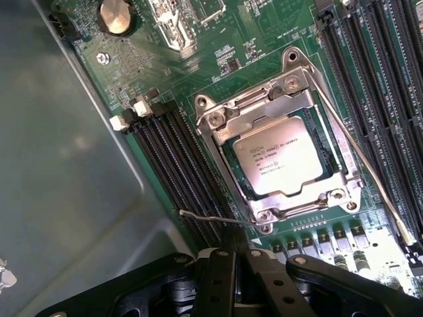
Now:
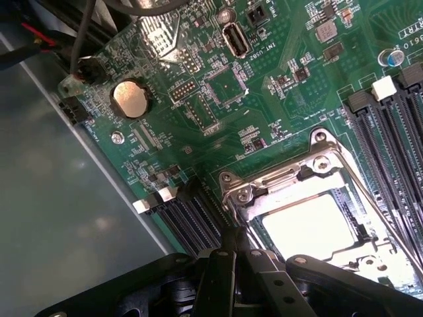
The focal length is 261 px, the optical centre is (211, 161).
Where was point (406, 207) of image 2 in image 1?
[375, 136]
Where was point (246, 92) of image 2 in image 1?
[224, 9]
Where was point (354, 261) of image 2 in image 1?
[324, 197]
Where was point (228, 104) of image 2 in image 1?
[206, 22]
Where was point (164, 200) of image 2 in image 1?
[139, 115]
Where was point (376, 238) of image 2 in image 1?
[346, 172]
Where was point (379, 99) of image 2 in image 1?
[343, 0]
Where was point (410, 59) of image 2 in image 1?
out of view
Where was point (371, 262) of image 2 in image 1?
[340, 196]
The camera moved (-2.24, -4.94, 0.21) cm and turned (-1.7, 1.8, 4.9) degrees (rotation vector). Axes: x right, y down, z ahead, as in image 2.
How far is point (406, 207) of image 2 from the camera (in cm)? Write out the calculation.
In image 1: (375, 136)
Lens distortion: small
Without the rotation = (375, 136) rotated by (1.7, -1.8, -4.9) degrees = (361, 115)
Shift in y = 115 - 207 = -92 px
Pixels from centre = 115 - 161 = -46 px
Depth = (focal length × move down - pixels from centre × move ahead) / shift = (261 × (-4.94) - (-46) × 0.21) / (-92) = (-1289.34 - (-9.66)) / (-92) = -1279.68 / (-92) = 13.9 cm
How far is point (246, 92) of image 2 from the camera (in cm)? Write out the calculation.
In image 1: (224, 9)
Lens distortion: small
Without the rotation = (224, 9) rotated by (1.7, -1.8, -4.9) degrees = (202, -2)
Shift in y = -2 - 92 = -94 px
Pixels from centre = -2 - 161 = -163 px
Depth = (focal length × move down - pixels from centre × move ahead) / shift = (261 × (-4.94) - (-163) × 0.21) / (-94) = (-1289.34 - (-34.23)) / (-94) = -1255.11 / (-94) = 13.4 cm
